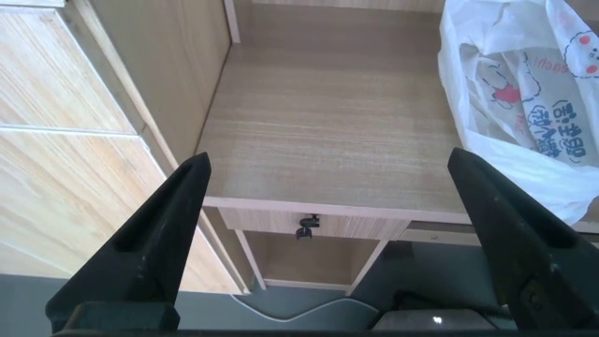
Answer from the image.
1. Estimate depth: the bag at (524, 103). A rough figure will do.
Roughly 49cm.
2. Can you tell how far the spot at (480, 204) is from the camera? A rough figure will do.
11cm or so.
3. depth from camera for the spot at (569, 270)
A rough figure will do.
Estimated at 7cm.
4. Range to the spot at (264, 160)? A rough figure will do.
Close to 43cm.
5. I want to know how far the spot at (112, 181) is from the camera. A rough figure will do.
It's roughly 39cm from the lens.
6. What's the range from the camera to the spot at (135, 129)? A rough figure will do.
That's 31cm.
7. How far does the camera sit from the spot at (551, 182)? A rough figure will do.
Maybe 34cm.
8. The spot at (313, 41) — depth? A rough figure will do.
59cm.
